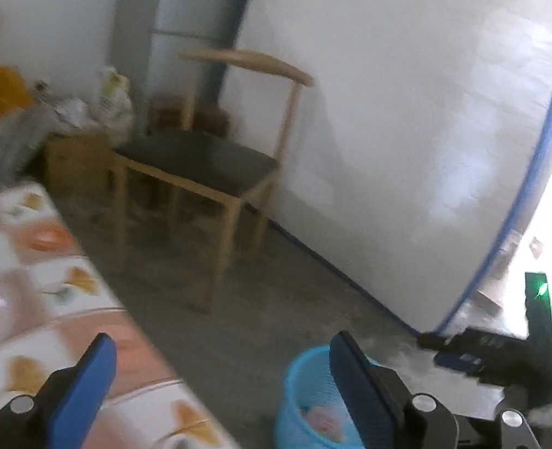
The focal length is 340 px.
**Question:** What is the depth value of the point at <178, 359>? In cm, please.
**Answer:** 79.5

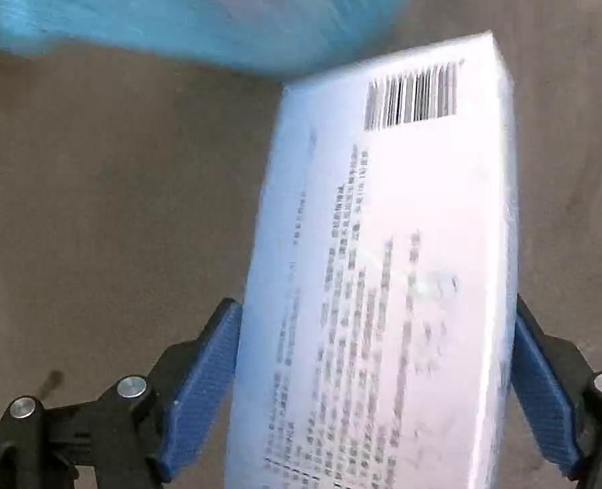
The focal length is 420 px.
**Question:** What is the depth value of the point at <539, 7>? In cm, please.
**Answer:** 16.5

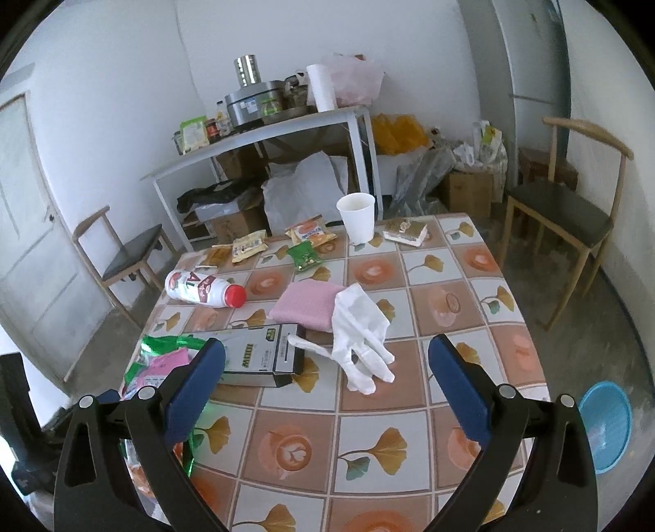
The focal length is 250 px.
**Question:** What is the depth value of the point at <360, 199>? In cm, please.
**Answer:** 49.1

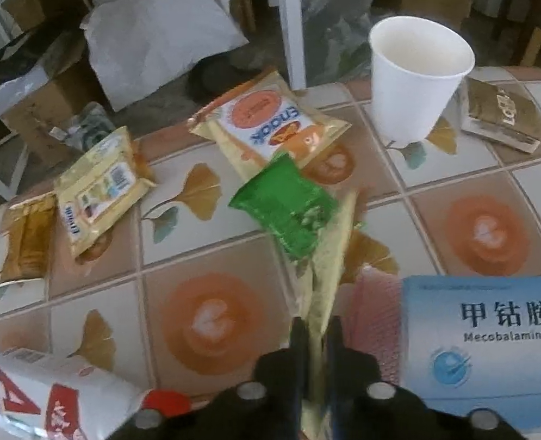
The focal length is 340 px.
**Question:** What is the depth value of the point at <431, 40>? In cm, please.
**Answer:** 19.6

